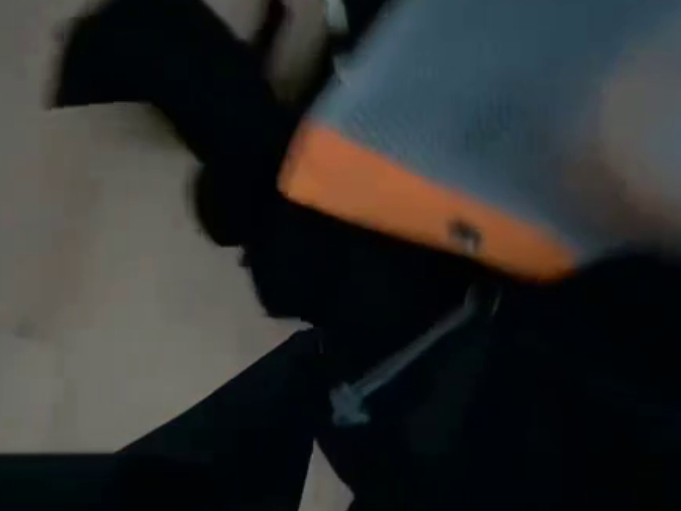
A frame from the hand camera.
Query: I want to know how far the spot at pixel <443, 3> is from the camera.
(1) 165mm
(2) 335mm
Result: (1) 165mm
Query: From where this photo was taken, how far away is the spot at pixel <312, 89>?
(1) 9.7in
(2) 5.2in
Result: (1) 9.7in
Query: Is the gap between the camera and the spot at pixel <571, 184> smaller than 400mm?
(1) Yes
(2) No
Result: (1) Yes
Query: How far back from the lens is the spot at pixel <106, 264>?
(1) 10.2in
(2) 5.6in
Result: (1) 10.2in
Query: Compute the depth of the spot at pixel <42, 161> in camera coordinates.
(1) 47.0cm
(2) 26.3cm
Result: (2) 26.3cm
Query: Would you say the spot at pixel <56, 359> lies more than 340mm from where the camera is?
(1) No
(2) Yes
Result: (1) No
